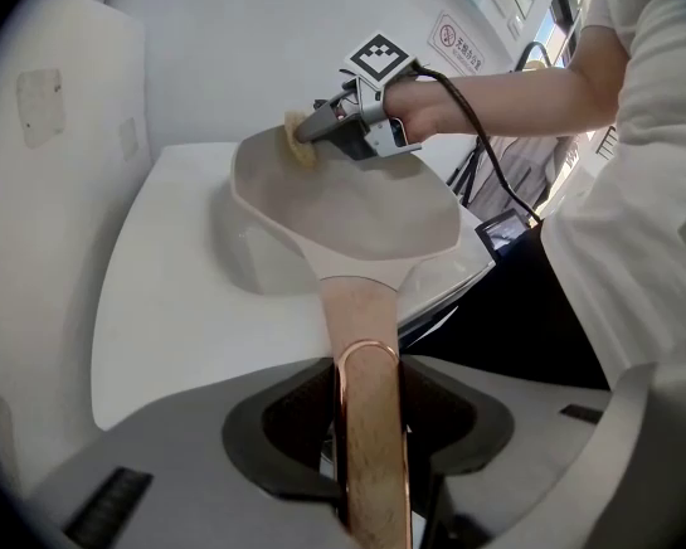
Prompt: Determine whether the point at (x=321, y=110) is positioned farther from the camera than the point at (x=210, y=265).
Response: yes

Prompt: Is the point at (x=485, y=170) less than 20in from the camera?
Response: no

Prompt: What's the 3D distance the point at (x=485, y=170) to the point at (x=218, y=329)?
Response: approx. 44.0in

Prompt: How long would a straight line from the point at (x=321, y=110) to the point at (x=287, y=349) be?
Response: approx. 11.2in

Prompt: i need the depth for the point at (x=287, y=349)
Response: approx. 5.7in

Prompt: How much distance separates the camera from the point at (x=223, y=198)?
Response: approx. 8.4in

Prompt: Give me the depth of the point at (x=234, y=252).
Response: approx. 7.4in

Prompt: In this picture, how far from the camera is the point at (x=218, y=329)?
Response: approx. 5.4in

